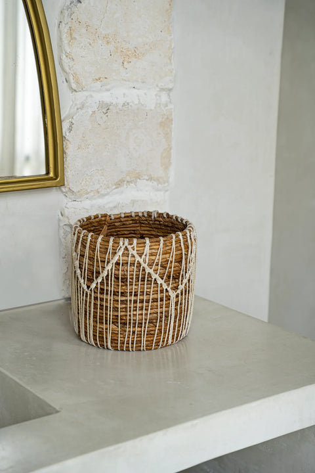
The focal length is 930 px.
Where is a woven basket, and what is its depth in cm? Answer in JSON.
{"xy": [133, 280], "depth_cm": 178.5}
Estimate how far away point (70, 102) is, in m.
2.015
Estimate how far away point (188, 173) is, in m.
2.270
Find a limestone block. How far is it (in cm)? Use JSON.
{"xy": [116, 147], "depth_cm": 209.9}
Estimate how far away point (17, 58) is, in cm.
189.7
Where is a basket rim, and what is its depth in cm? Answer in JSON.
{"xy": [135, 214], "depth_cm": 203.9}
